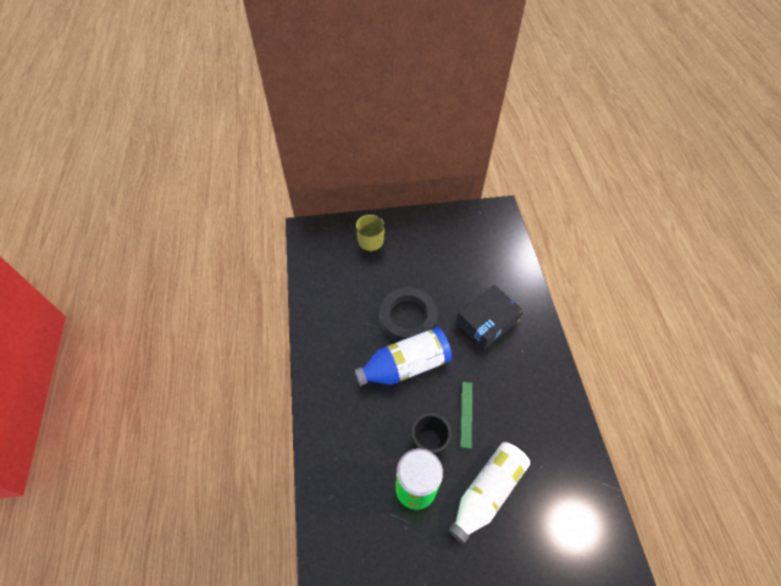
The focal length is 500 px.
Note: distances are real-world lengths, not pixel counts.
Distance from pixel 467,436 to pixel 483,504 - 12.6 centimeters
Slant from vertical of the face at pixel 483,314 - 90 deg
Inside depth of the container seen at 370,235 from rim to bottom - 4.8 centimeters
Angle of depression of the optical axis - 58 deg
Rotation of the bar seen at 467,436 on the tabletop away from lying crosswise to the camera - 84 deg
